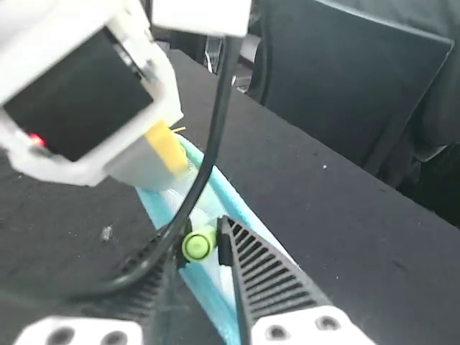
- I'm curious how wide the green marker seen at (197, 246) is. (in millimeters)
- 14 mm
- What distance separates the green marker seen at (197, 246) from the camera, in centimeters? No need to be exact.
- 12 cm
